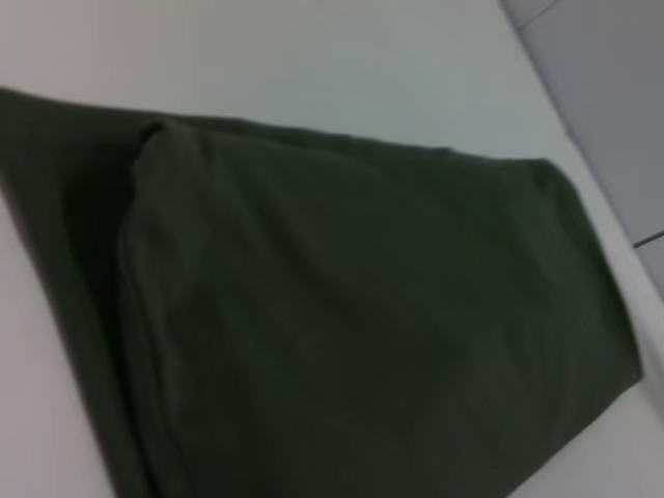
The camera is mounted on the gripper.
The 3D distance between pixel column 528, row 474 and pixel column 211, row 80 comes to 11.3 inches.
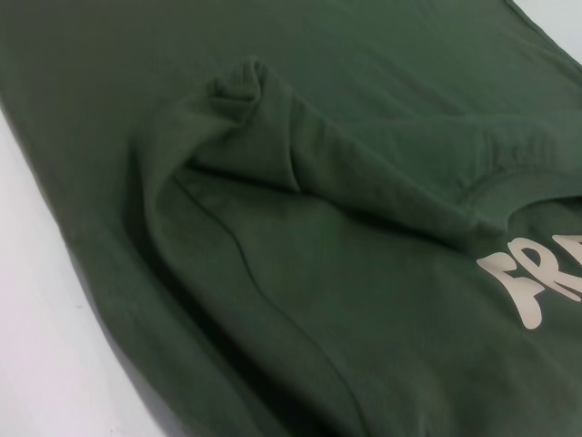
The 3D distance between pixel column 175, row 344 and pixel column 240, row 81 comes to 4.7 inches.
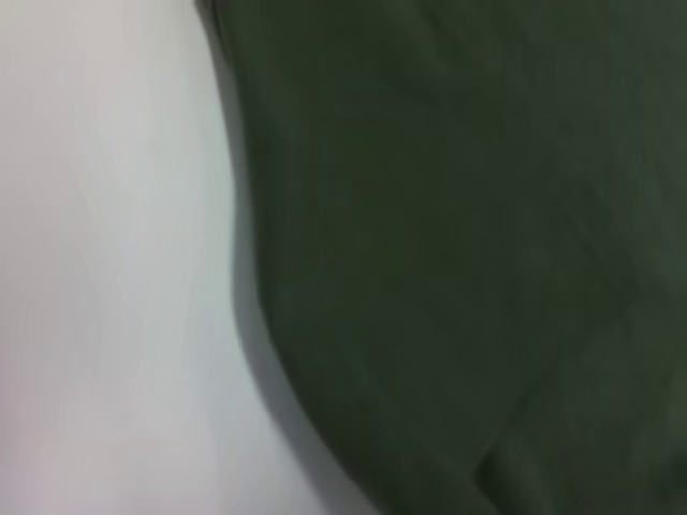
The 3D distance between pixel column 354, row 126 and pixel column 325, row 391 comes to 3.5 inches.
